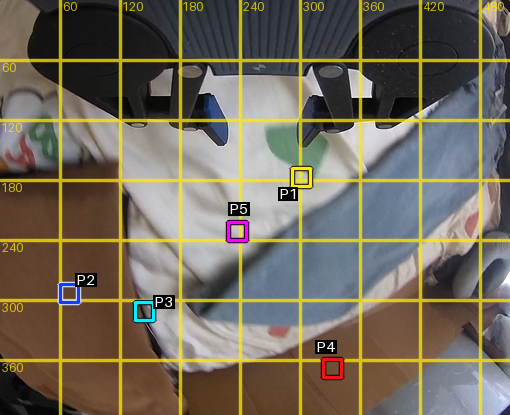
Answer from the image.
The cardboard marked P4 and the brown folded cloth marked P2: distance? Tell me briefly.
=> 45.9 cm or so.
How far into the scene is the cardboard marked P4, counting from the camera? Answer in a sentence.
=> I'd say 37.9 cm.
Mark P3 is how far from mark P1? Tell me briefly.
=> About 24.9 cm.
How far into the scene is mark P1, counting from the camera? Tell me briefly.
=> Roughly 25.5 cm.
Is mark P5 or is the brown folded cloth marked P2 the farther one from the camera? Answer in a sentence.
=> Mark P5 is more distant.
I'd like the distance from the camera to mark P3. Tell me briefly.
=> 25.2 cm.
